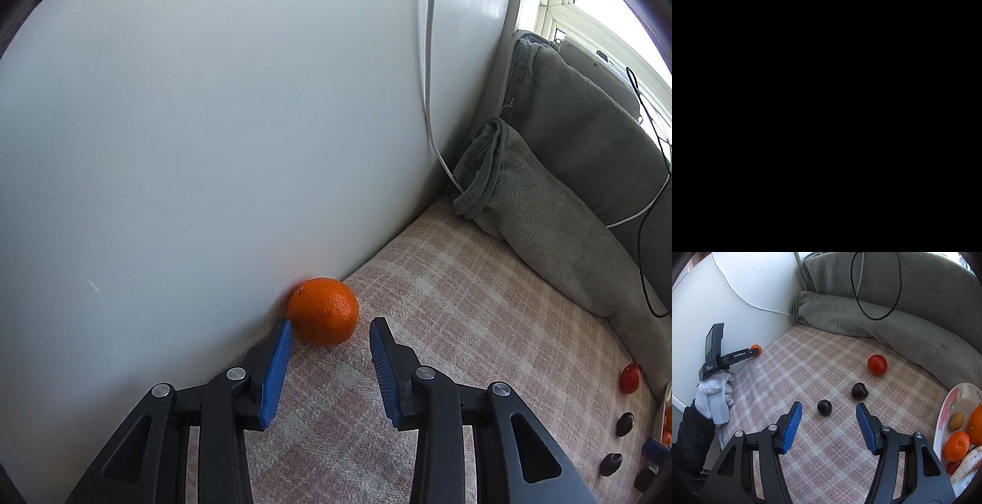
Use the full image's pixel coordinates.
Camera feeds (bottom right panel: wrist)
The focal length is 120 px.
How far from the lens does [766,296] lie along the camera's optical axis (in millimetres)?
259

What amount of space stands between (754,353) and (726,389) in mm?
127

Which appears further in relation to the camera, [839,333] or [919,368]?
[839,333]

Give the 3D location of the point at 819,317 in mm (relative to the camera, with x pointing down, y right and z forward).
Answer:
(-146, -20, 283)

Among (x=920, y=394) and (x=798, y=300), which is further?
(x=798, y=300)

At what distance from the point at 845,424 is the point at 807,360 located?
0.149 meters

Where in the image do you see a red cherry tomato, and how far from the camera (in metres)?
(877,365), 0.167 metres

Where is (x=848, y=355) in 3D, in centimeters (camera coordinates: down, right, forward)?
(-3.6, 3.9, 22.1)

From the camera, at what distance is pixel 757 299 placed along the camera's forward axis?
0.247 meters

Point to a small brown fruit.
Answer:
(957, 420)

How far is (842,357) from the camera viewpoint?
8.64 inches

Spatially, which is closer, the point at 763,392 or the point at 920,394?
the point at 920,394

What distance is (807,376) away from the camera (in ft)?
0.705

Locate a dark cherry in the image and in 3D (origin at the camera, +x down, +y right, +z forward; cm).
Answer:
(824, 407), at (4.3, -0.4, 15.1)

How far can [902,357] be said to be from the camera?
188 mm

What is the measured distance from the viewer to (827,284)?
0.827 feet

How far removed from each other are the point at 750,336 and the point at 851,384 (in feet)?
1.052

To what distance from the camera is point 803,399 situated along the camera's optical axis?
0.187m

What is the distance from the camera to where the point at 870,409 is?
15.2 centimetres

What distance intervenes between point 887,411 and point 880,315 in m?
0.157

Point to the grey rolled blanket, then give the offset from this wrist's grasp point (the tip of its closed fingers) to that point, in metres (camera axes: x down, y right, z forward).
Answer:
(852, 321), offset (-0.143, 0.050, 0.093)
